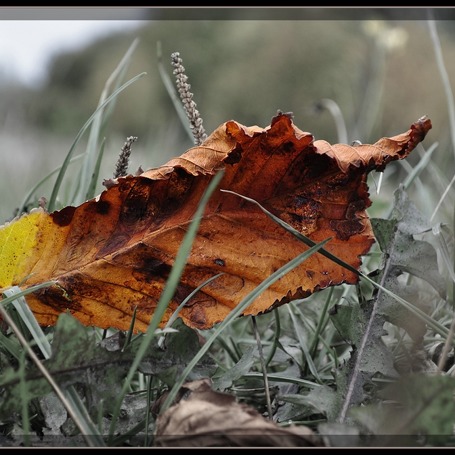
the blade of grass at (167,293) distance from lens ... 0.14 metres.
